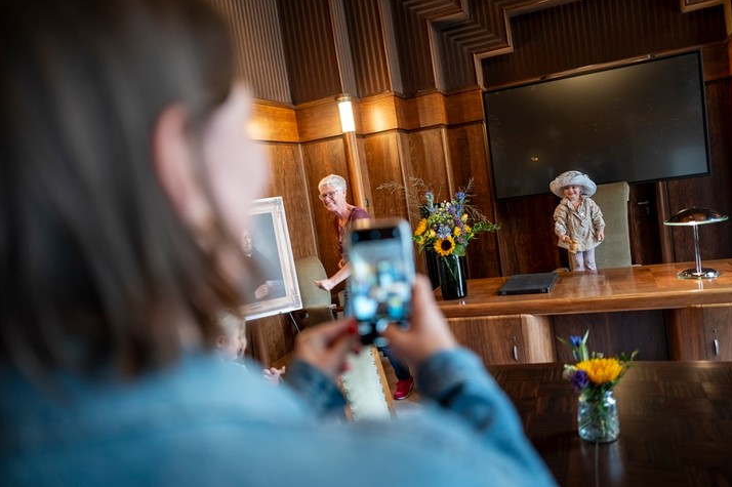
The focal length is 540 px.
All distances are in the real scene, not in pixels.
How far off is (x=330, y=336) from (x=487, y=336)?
2490 mm

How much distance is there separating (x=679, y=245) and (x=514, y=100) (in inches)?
77.0

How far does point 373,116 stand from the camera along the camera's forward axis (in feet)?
16.1

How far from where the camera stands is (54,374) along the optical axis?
308 mm

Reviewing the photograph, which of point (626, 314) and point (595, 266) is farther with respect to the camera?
point (595, 266)

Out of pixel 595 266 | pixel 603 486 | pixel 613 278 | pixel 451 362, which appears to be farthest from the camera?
pixel 595 266

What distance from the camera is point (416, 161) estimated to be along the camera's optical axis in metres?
5.16

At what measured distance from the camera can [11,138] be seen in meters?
0.30

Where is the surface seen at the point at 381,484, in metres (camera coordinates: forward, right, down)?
(0.30, 0.01, 0.13)

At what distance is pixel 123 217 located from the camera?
1.01 ft

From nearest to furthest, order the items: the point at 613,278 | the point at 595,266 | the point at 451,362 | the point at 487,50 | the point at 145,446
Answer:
1. the point at 145,446
2. the point at 451,362
3. the point at 613,278
4. the point at 595,266
5. the point at 487,50

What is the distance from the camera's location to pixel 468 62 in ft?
16.7

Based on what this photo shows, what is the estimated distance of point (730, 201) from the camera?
465 centimetres

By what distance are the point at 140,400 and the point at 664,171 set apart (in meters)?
4.94

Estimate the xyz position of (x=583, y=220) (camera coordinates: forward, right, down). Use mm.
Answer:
(4067, 1647, -171)

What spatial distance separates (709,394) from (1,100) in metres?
1.83

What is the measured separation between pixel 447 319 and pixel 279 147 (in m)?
2.34

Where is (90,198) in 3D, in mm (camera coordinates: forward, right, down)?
(302, -154, -25)

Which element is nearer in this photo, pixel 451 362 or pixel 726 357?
pixel 451 362

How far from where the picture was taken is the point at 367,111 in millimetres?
4934

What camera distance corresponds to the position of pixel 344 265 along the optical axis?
3.64 metres

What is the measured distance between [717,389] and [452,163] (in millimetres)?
3841

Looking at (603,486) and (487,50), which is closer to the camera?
(603,486)
